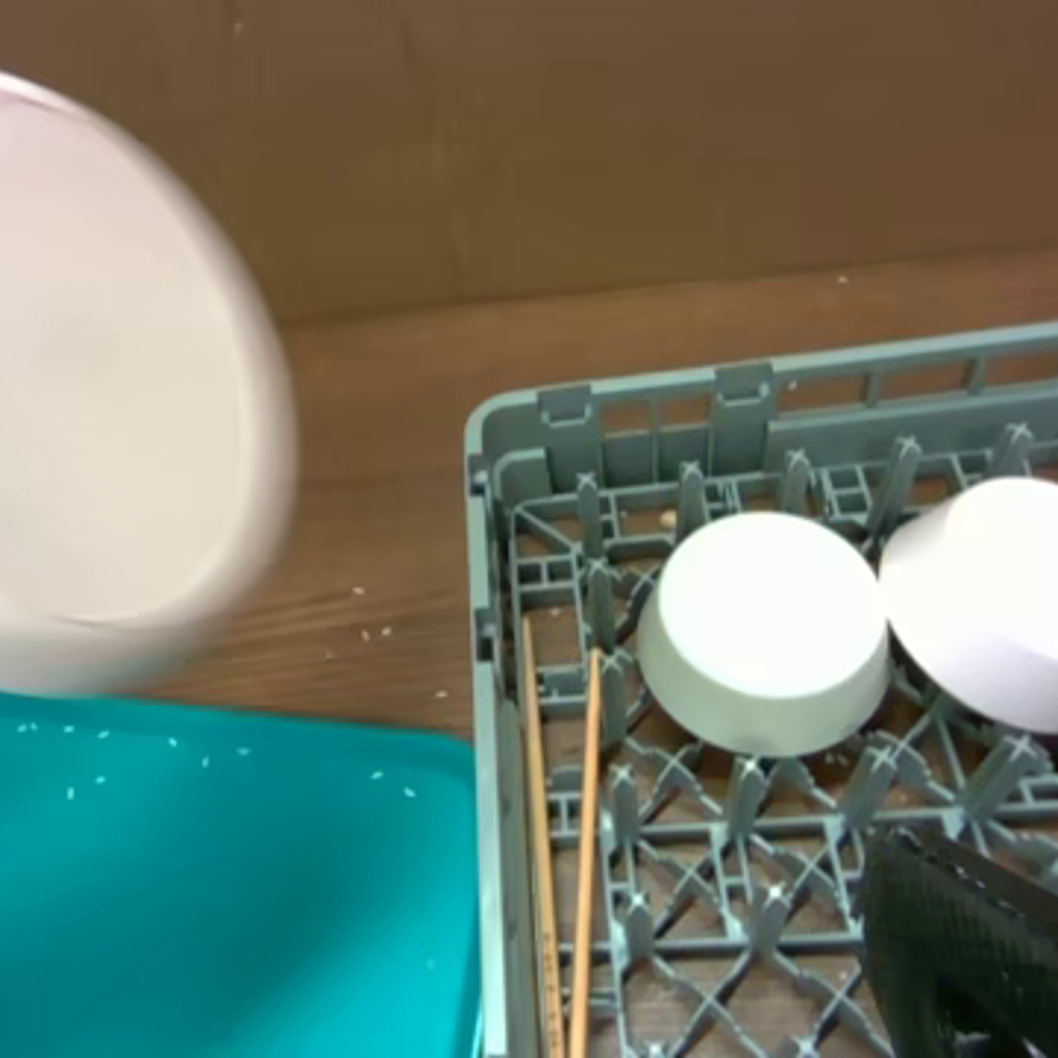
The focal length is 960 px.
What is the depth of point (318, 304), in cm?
74.4
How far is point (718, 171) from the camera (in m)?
0.625
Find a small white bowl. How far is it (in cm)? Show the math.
Location: (762, 642)
Edges: (639, 634), (886, 634)
Apparent size = 886 - 639 = 247 px
True size ≈ 10.7 cm
Depth = focal length * true size / apparent size = 960 * 10.7 / 247 = 41.6 cm
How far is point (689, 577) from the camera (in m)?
0.448
